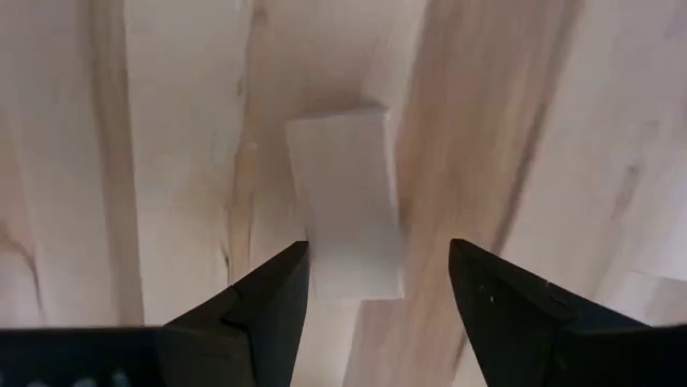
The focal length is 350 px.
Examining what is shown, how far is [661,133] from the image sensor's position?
0.341 feet

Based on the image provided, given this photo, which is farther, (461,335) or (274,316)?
(461,335)

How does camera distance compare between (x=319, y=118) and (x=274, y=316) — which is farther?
(x=319, y=118)

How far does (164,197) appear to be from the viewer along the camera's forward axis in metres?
0.126

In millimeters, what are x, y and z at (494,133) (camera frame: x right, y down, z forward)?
(45, -19, 108)

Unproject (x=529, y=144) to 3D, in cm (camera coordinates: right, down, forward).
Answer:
(5.6, -1.5, 10.9)

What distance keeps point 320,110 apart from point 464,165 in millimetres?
49

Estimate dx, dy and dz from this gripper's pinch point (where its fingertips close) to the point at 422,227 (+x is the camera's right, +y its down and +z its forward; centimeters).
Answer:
(1.4, -0.7, 1.3)

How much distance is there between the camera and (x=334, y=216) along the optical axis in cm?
11.1

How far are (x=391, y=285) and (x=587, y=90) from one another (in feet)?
0.278

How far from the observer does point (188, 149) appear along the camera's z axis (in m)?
0.119

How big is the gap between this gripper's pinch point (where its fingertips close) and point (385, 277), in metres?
0.013

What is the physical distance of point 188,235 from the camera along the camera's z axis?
13.1cm

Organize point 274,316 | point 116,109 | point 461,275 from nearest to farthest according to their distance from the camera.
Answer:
point 274,316 < point 461,275 < point 116,109

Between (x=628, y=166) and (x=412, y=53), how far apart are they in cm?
7.6

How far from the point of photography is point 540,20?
3.80 inches

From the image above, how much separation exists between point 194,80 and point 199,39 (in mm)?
12

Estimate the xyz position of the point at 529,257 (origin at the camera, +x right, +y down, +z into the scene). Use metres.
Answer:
(0.063, 0.022, 0.122)

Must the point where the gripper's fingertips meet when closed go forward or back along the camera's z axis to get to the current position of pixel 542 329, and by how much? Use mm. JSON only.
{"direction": "back", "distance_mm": 47}

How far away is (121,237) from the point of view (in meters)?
0.134

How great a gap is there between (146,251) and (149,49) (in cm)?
7.5

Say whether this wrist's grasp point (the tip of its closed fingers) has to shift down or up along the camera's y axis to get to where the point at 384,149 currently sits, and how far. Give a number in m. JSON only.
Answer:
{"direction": "up", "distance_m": 0.032}

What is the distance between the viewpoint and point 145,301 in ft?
0.475

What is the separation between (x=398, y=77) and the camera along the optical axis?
0.345 feet

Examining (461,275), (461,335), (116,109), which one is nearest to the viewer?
(461,275)

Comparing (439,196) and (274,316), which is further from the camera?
(439,196)

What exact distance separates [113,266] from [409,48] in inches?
5.48
